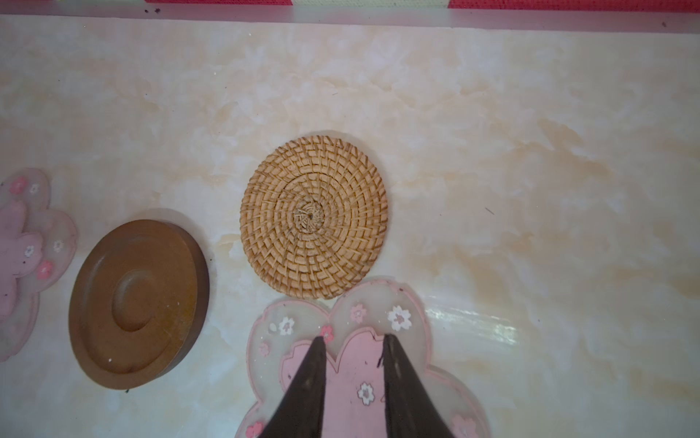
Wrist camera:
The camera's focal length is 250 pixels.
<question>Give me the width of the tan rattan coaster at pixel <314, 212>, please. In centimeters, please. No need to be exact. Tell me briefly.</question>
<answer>Just about 11 cm.</answer>
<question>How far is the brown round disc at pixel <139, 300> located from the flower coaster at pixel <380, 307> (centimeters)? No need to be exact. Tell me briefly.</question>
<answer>About 18 cm.</answer>
